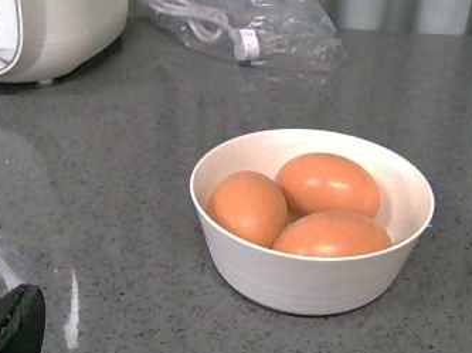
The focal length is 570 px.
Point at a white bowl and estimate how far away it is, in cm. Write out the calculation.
Location: (296, 284)
Endpoints: (200, 222), (428, 222)
Size in pixels = 428 − 200 = 228 px
True size ≈ 10.3 cm
Distance = focal length × true size ÷ size in pixels = 570 × 10.3 ÷ 228 = 25.8 cm
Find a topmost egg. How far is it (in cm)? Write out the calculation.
Location: (319, 180)
Endpoints: (278, 182), (376, 184)
Size in pixels = √((376 − 278)² + (184 − 182)²) = 98 px
True size ≈ 5.1 cm
Distance = focal length × true size ÷ size in pixels = 570 × 5.1 ÷ 98 = 29.7 cm
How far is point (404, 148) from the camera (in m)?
0.407
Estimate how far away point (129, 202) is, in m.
0.342
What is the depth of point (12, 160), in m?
0.386
